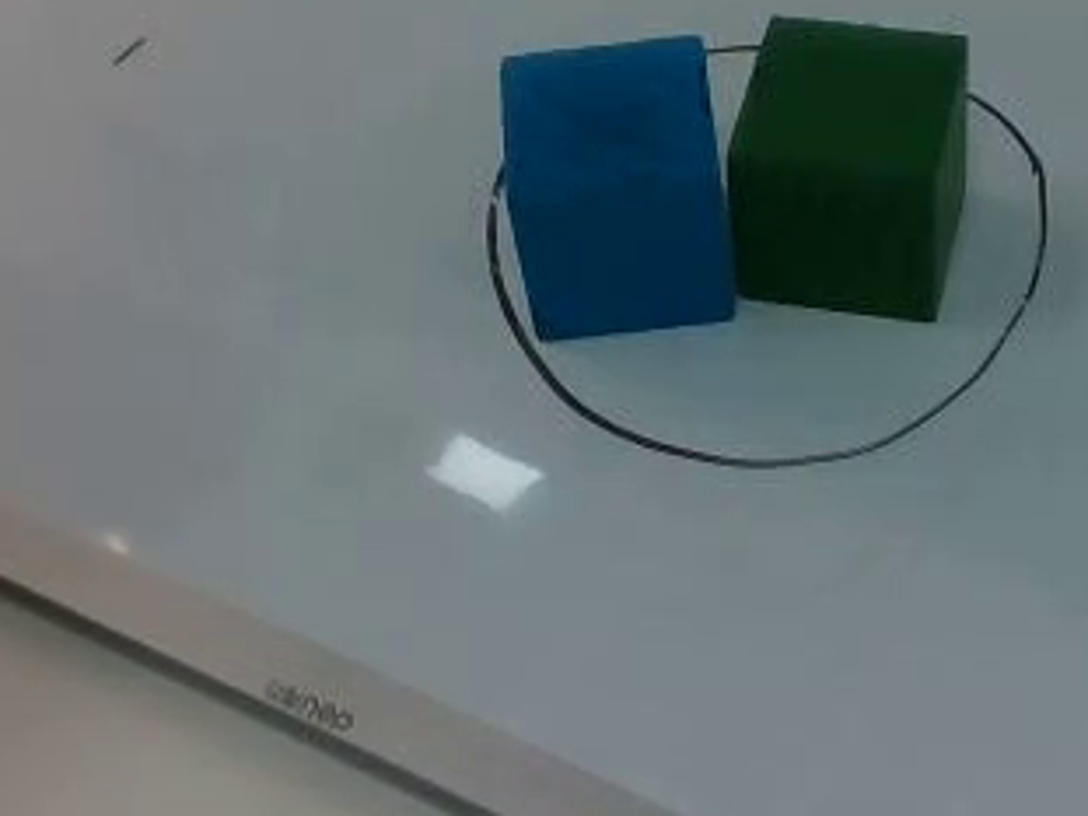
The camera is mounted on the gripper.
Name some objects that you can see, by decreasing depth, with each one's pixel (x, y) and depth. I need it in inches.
- blue cube: [613, 152]; 19.1 in
- green cube: [848, 148]; 18.9 in

